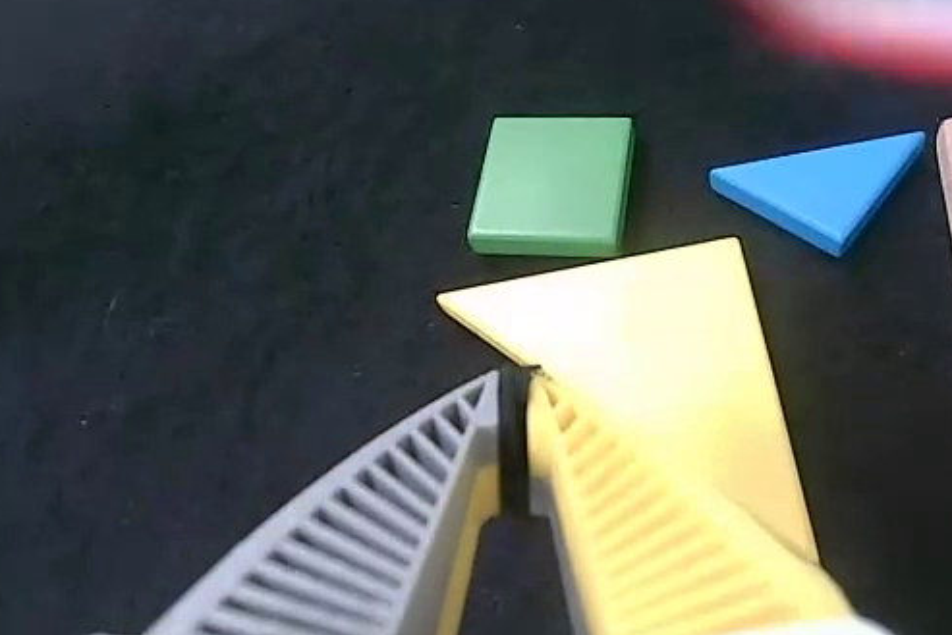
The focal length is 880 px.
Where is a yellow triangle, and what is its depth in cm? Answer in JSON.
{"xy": [653, 334], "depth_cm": 17.6}
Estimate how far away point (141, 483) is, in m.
0.193
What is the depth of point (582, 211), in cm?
19.1
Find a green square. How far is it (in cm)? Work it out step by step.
Location: (555, 180)
Edges: (479, 187), (626, 187)
Size in the image = 626 - 479 = 147 px
True size ≈ 3.4 cm
Depth = focal length * true size / size in the image = 880 * 3.4 / 147 = 20.4 cm
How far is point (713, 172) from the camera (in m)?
0.193
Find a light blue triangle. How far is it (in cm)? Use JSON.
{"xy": [819, 192], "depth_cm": 18.5}
